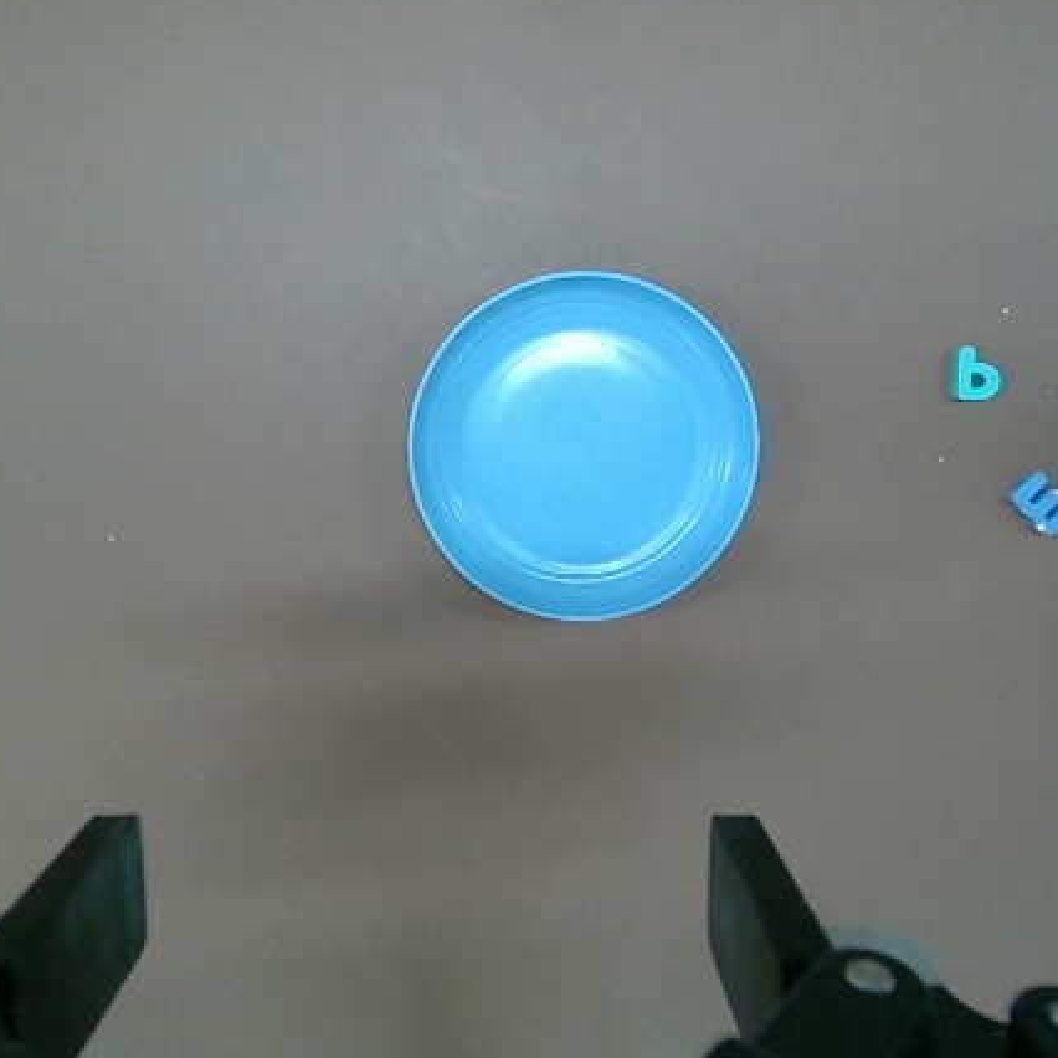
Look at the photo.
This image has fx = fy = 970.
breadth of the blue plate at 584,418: 196 millimetres
